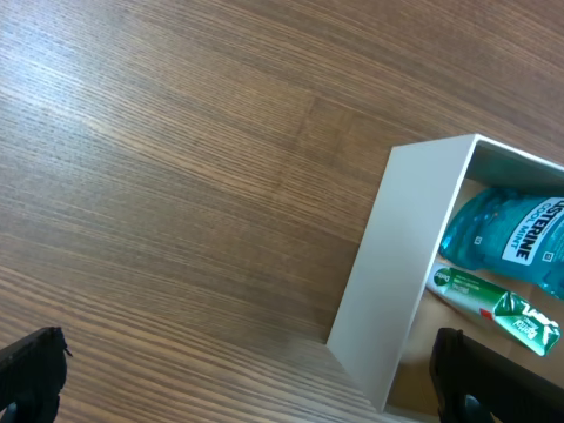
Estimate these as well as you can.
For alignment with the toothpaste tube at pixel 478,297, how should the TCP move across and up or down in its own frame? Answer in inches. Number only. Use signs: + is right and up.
[6, -4]

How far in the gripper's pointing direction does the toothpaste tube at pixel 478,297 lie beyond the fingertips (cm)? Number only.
14

